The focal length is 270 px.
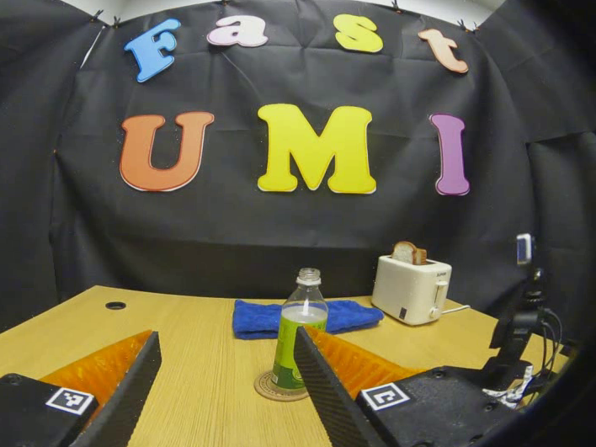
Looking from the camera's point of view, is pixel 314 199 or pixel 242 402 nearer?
pixel 242 402

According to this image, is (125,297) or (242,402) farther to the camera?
(125,297)

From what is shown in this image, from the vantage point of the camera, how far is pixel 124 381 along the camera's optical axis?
0.241ft

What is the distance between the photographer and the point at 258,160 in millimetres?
722

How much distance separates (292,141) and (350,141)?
17.5 centimetres

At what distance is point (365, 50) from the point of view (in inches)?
30.35

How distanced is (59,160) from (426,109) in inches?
50.08

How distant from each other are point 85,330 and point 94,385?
1.426 feet

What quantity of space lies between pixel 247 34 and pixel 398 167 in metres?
0.726

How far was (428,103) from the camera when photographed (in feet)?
2.646

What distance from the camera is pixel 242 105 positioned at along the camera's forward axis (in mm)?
724

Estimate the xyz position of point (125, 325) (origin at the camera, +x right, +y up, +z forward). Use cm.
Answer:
(-32.0, -23.3, 40.9)

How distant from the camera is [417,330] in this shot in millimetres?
544

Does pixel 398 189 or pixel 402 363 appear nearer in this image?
pixel 402 363

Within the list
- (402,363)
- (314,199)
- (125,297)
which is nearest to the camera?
(402,363)

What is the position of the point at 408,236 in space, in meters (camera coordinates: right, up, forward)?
(0.349, -0.043, 0.790)

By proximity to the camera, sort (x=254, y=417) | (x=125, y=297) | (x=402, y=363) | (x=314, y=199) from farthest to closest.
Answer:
(x=314, y=199)
(x=125, y=297)
(x=402, y=363)
(x=254, y=417)

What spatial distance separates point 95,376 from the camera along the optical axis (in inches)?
2.77

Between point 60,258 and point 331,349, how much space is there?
34.80 inches

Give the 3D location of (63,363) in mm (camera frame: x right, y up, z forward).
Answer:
(-315, -241, 225)

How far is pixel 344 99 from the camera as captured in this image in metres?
0.759

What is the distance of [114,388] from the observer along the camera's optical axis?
0.222 feet

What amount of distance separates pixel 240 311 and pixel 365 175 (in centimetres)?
53.3
